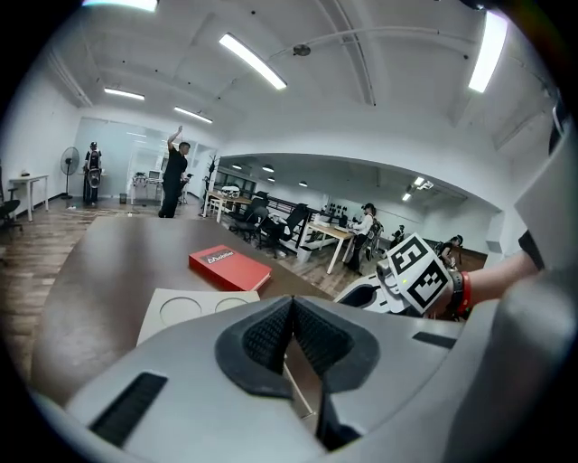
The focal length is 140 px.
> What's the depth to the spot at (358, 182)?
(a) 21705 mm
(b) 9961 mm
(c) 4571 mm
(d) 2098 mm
(c)
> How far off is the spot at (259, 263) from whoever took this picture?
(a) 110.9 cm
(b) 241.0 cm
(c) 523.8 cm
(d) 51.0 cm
(d)
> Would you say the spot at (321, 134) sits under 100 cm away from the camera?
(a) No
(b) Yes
(a)
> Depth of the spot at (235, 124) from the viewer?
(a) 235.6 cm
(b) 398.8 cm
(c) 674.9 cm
(b)
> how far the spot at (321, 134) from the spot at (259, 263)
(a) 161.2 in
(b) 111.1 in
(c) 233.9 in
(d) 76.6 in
(b)
